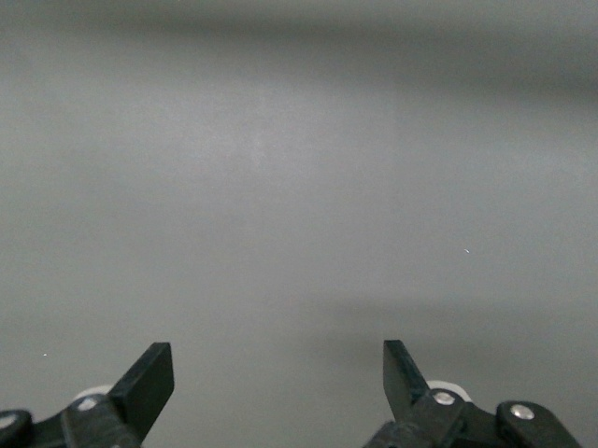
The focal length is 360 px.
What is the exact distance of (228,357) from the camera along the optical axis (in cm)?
59.8

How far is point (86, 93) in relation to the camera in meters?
0.576

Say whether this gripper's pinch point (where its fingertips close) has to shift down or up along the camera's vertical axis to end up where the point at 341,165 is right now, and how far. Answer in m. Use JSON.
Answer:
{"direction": "up", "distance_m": 0.160}

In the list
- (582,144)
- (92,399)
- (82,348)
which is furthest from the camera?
(82,348)

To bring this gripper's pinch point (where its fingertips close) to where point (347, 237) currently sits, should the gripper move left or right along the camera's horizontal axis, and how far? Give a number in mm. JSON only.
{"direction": "right", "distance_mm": 82}

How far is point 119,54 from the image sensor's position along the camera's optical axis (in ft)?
1.869

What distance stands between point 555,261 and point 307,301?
39.5 cm

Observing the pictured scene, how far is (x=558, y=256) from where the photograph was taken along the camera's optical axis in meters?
0.563

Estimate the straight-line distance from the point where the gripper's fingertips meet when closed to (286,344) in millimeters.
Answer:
447

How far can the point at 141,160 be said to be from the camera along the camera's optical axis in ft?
1.904

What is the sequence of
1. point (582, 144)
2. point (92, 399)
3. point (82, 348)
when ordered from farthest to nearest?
1. point (82, 348)
2. point (582, 144)
3. point (92, 399)

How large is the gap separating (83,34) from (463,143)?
2.044ft

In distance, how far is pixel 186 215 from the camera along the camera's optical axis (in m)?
0.584

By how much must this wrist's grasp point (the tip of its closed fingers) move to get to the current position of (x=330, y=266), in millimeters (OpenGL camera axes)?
(56, 1, -416)

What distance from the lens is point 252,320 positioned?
0.592m

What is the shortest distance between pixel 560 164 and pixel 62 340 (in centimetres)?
85.6

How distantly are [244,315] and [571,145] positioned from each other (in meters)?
0.576

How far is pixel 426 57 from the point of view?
0.550 meters

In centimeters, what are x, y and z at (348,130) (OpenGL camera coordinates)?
(7.2, 15.2, -56.3)

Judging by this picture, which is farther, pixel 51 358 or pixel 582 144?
pixel 51 358

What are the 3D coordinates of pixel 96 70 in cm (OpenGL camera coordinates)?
(-32.8, 25.2, -57.3)

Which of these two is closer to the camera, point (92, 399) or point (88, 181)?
point (92, 399)

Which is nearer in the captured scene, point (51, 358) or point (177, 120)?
point (177, 120)

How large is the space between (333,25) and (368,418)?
2.072 feet

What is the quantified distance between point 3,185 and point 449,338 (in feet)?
2.533

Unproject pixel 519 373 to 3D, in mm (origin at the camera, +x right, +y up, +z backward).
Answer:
(352, -235, -579)

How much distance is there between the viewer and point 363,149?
56.4 cm
